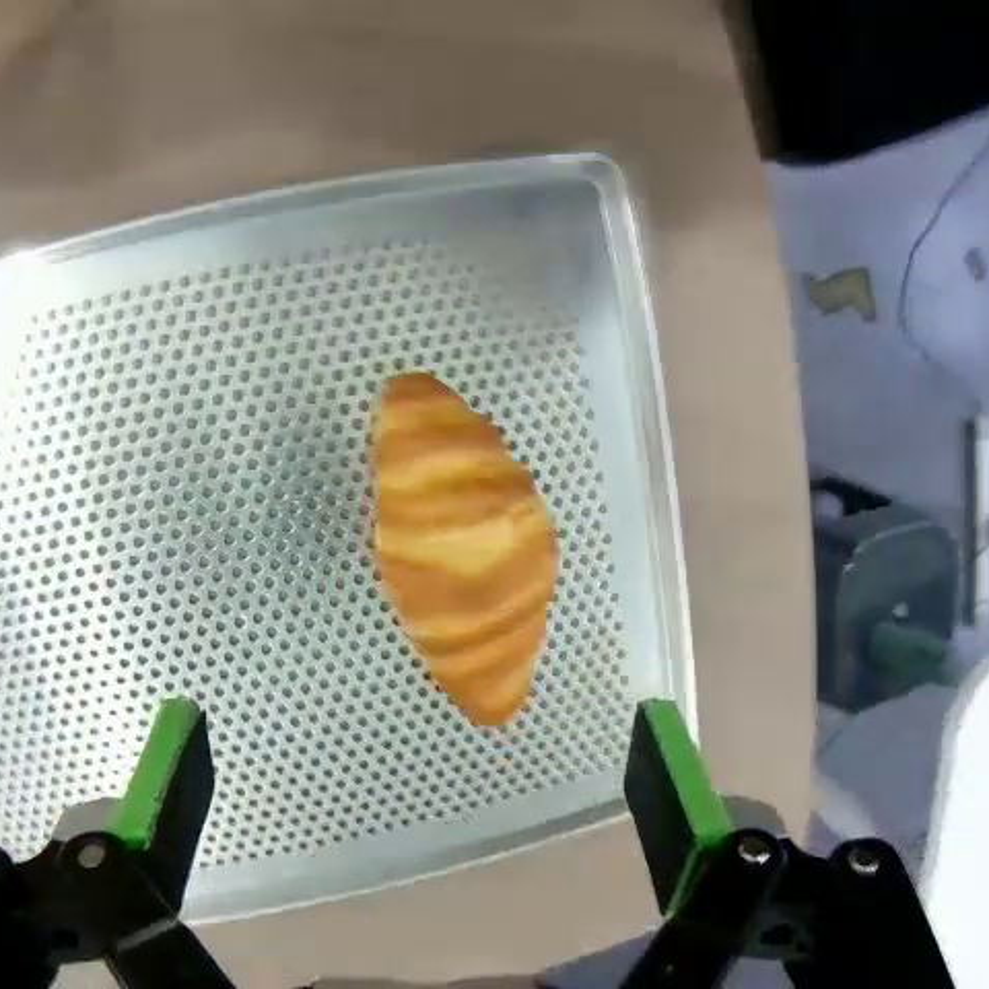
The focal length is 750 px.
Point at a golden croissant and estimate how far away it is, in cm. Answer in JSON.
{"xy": [464, 542], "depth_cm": 26.0}
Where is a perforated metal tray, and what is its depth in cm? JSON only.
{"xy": [64, 454], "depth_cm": 28.0}
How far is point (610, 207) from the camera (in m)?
0.293
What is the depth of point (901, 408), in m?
1.365
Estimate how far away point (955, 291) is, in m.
1.348
